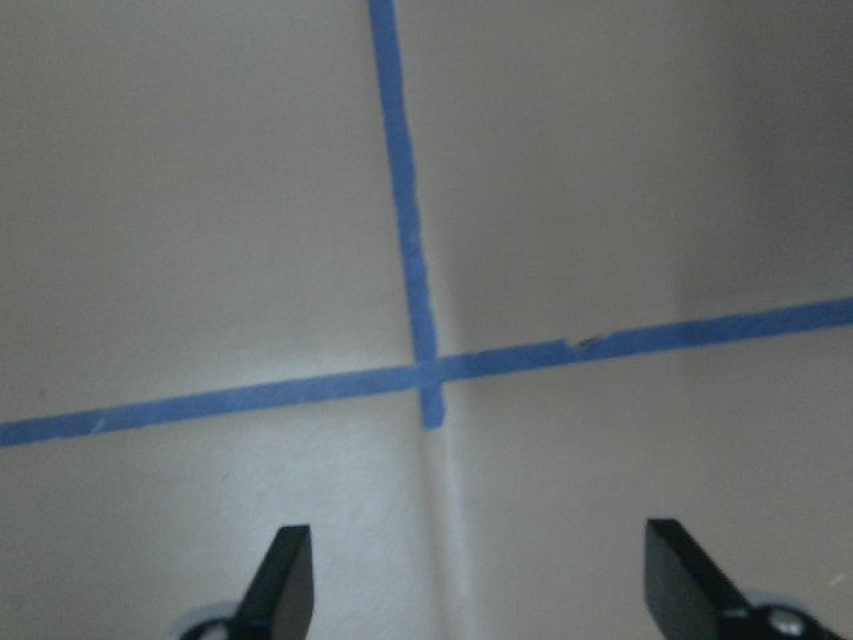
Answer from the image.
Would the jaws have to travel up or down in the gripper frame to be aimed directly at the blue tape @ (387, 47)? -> up
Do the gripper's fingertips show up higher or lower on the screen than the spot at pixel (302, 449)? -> lower
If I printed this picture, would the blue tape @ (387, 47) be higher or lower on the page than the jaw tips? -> higher
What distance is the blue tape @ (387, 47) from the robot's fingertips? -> 0.186 metres
